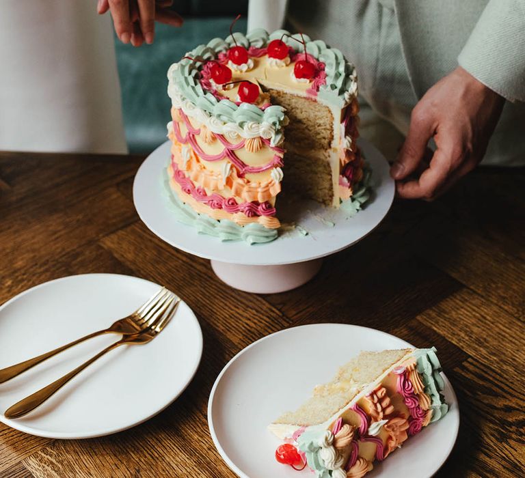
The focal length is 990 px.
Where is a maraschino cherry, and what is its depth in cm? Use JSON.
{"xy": [237, 50], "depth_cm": 96.0}
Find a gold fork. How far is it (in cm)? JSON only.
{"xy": [126, 340], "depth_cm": 84.6}
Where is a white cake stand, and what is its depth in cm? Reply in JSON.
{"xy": [275, 254], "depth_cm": 87.4}
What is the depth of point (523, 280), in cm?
92.1
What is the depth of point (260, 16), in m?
1.062
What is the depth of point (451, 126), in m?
0.934
